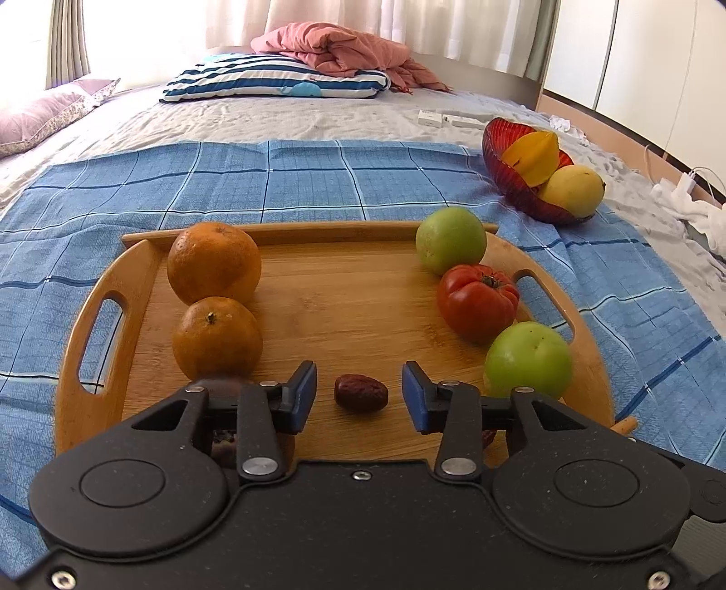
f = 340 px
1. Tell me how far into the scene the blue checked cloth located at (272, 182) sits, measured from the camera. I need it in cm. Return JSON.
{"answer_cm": 38.7}
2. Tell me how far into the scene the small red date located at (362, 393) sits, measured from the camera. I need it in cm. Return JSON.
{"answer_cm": 17.8}
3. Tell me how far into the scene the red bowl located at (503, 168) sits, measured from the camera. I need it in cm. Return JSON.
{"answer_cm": 40.9}
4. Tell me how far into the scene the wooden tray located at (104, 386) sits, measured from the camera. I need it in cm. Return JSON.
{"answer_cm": 15.6}
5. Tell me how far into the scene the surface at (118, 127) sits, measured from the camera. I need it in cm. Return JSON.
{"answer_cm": 61.0}
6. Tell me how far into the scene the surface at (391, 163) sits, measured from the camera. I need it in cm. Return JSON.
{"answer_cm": 47.6}
